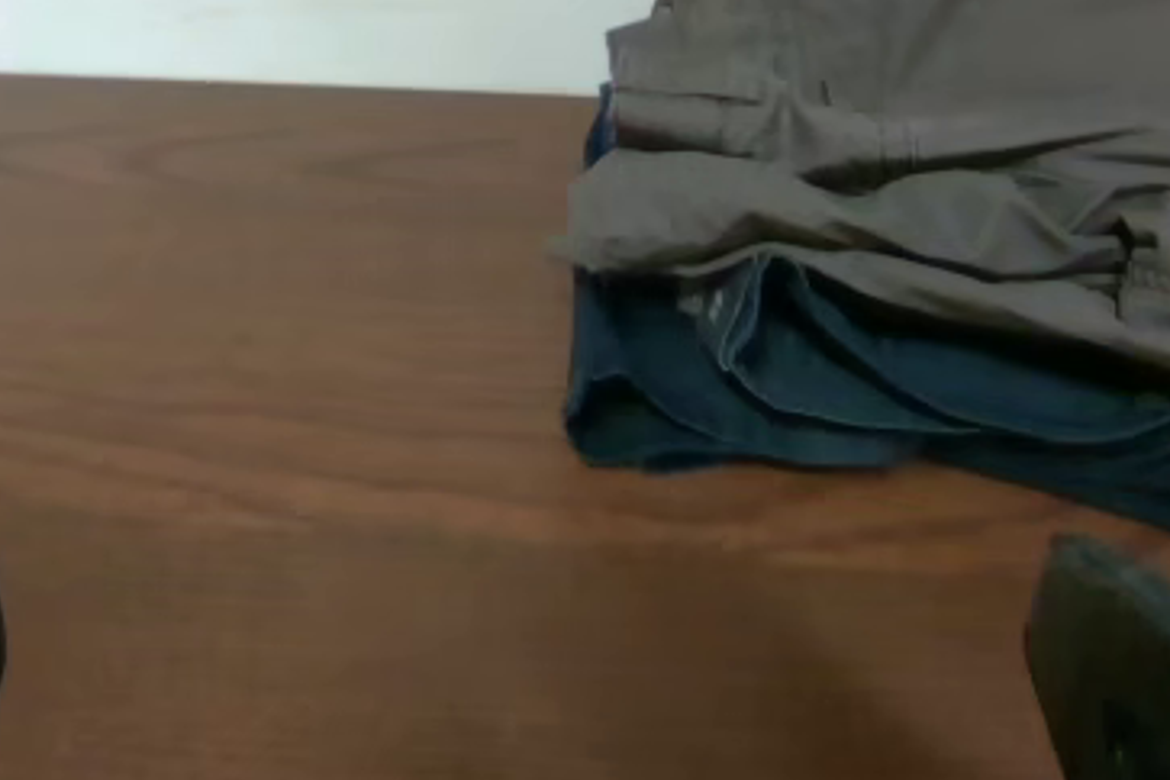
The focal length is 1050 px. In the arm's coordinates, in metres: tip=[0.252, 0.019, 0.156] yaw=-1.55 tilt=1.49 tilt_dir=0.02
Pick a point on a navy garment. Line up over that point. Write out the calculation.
Navy garment: pixel (936, 394)
Where the gripper would land: below the image
Error right in the image ≈ 0.130 m
Error up in the image ≈ 0.195 m
Image right, in the arm's axes = (cos(yaw), sin(yaw)) = (cos(-1.55), sin(-1.55)) = (0.021, -1.000)
Image up, in the arm's axes = (-sin(yaw), cos(yaw)) = (1.000, 0.021)
Move = error right × image right + error up × image up = 0.130 × (0.021, -1.000) + 0.195 × (1.000, 0.021) = (0.198, -0.126) m
New position = tip + move = (0.252, 0.019) + (0.198, -0.126) = (0.450, -0.107) m
Distance to move = √(0.198² + (-0.126)²) = 0.235 m
Lined up to begin with (within 0.02 m)? 0.235 ≥ 0.02, so no
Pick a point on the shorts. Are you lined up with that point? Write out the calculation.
Shorts: pixel (1000, 136)
Where the gripper would land: below the image
Error right in the image ≈ 0.148 m
Error up in the image ≈ 0.228 m
Image right, in the arm's axes = (cos(yaw), sin(yaw)) = (cos(-1.55), sin(-1.55)) = (0.021, -1.000)
Image up, in the arm's axes = (-sin(yaw), cos(yaw)) = (1.000, 0.021)
Move = error right × image right + error up × image up = 0.148 × (0.021, -1.000) + 0.228 × (1.000, 0.021) = (0.231, -0.143) m
New position = tip + move = (0.252, 0.019) + (0.231, -0.143) = (0.483, -0.124) m
Distance to move = √(0.231² + (-0.143)²) = 0.272 m
Lined up (within 0.02 m)? 0.272 ≥ 0.02, so no
